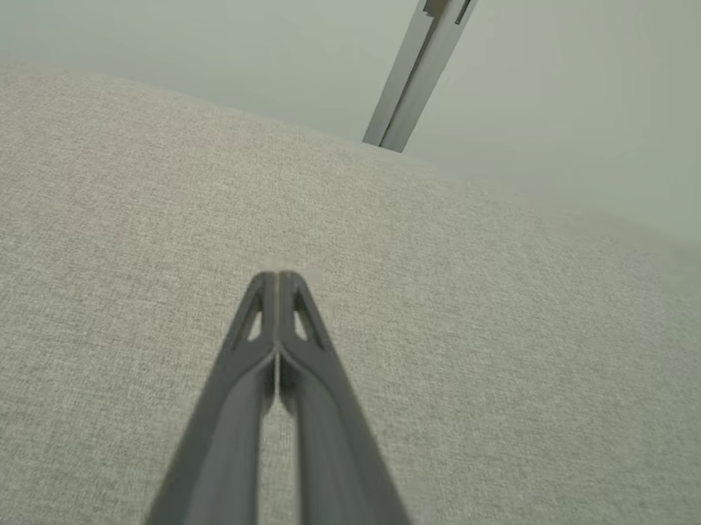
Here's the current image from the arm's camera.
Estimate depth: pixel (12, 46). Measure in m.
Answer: It's roughly 0.566 metres from the lens.
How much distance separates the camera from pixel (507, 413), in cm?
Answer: It's roughly 22.6 centimetres from the lens.
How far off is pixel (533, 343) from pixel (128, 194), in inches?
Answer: Close to 10.0 inches.
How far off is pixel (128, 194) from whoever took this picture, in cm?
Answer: Approximately 24.0 centimetres.
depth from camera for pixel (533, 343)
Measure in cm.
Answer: The camera is 27.2 centimetres from pixel (533, 343).
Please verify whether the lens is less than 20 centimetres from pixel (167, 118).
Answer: nope
